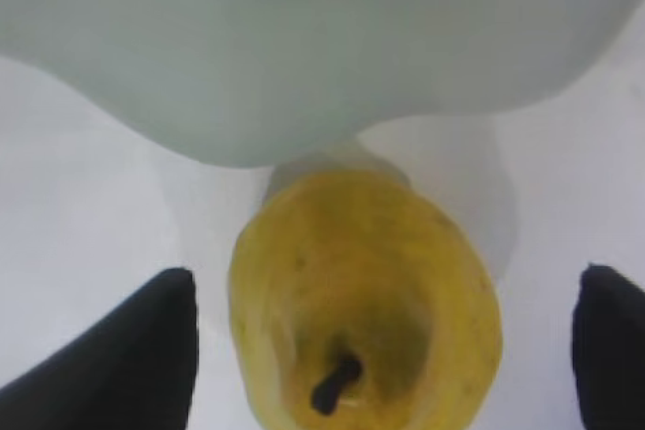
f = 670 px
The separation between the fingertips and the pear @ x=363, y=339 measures eleven millimetres.
